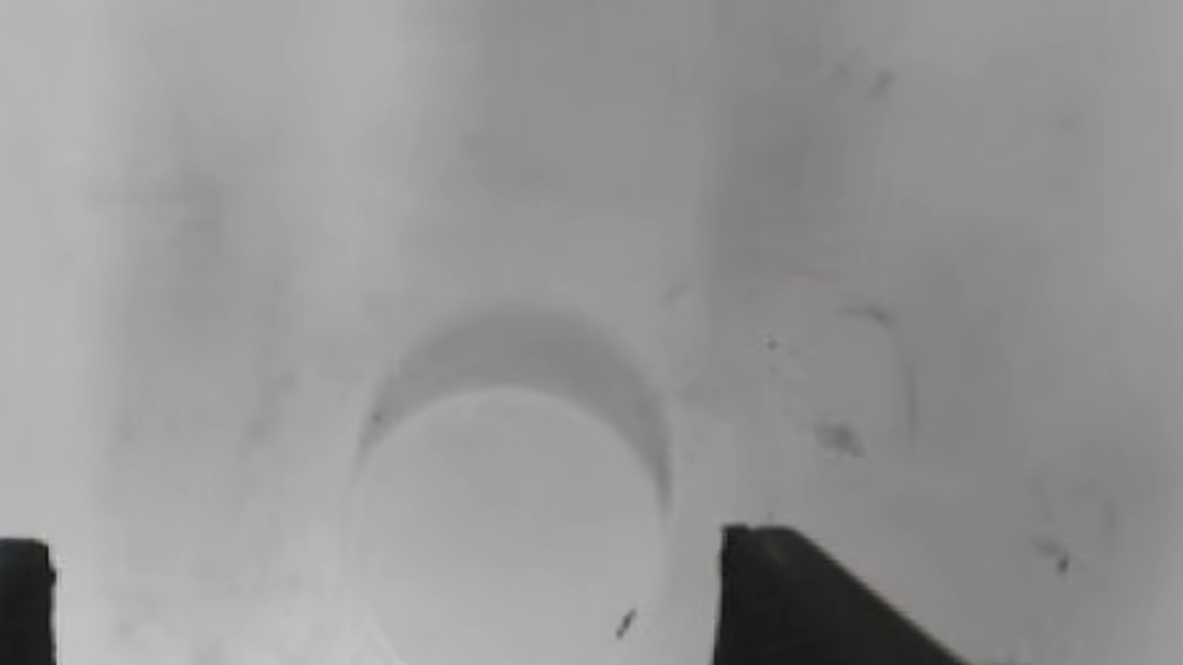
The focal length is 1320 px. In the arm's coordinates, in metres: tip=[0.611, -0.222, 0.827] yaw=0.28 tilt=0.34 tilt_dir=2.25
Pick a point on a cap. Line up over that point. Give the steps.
Cap: at (507, 539)
Spot straight below the gripper: (426, 524)
Error right in the picture: about 0.010 m
Error up in the picture: about -0.002 m
Picture right, in the arm's axes = (cos(yaw), sin(yaw)) = (cos(0.28), sin(0.28)) = (0.961, 0.276)
Picture up, in the arm's axes = (-sin(yaw), cos(yaw)) = (-0.276, 0.961)
Move = error right * picture right + error up * picture up = 0.010 * (0.961, 0.276) + (-0.002) * (-0.276, 0.961) = (0.010, 0.001) m
Target = tip + move = (0.611, -0.222) + (0.010, 0.001) = (0.621, -0.221) m
Length of the move = sqrt(0.010^2 + 0.001^2) = 0.010 m
Lined up already (within 0.02 m)? 0.010 < 0.02, so yes
